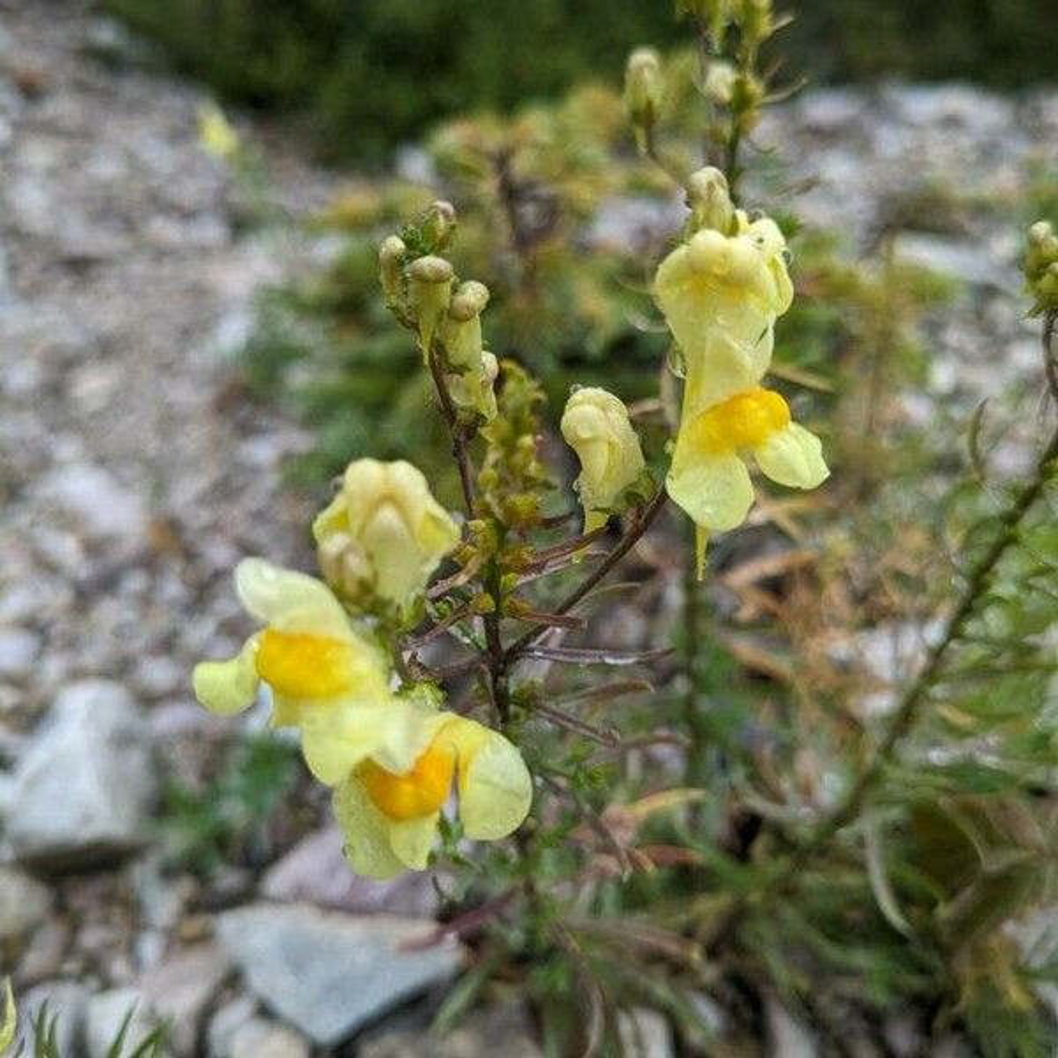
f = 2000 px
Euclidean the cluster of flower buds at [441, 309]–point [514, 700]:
5.7 centimeters
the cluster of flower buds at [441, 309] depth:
23.7 centimeters
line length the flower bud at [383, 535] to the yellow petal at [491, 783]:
3.6 centimeters
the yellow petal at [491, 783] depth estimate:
24.2 centimeters
